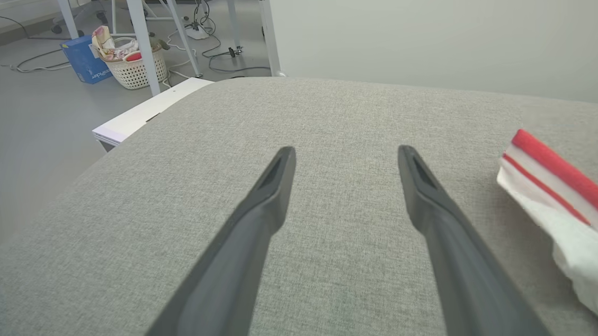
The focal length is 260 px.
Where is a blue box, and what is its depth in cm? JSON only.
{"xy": [90, 66], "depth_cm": 120.0}
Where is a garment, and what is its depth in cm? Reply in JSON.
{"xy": [561, 201], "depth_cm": 14.6}
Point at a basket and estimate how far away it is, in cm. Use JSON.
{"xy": [127, 72], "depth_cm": 113.4}
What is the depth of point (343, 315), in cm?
14.7
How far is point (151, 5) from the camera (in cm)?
249.8
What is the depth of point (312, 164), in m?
0.241
